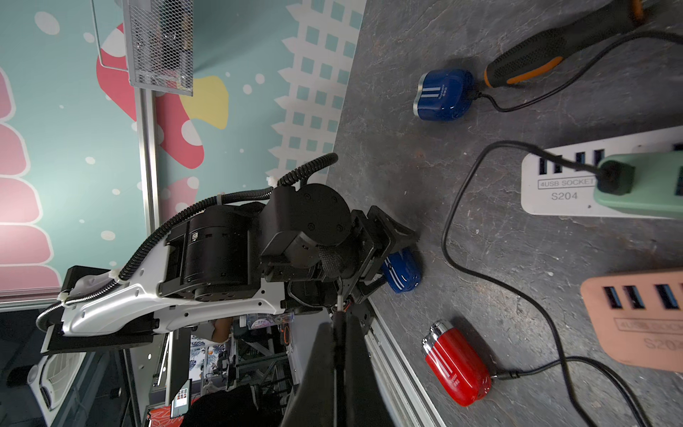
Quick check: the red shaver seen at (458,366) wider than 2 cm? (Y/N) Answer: Y
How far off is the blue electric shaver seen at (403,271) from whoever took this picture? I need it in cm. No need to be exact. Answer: Around 33 cm.
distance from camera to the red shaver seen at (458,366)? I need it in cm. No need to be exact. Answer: That's 25 cm.
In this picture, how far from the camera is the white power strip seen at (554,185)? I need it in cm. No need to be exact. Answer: The camera is 18 cm from the white power strip seen at (554,185).
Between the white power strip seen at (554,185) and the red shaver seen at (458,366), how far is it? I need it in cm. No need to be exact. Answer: The distance is about 19 cm.
